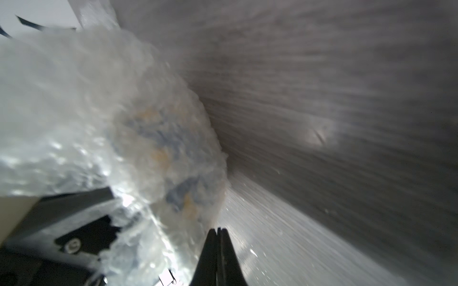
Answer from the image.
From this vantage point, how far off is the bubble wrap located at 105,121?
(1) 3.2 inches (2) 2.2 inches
2

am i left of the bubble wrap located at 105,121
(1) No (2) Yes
1

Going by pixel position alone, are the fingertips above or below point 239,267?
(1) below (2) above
2

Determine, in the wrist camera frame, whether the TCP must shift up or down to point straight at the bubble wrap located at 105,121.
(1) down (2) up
2

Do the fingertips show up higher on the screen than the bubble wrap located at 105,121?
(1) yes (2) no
2

